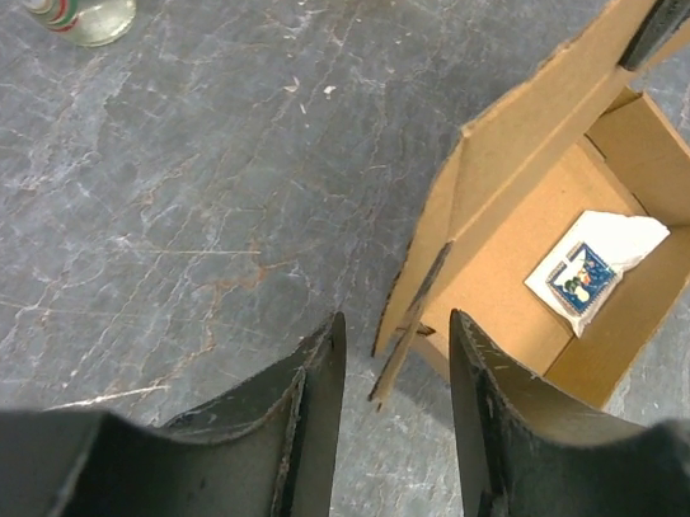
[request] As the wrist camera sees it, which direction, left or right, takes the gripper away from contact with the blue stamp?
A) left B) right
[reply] A
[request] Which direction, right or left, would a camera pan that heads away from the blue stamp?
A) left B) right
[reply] A
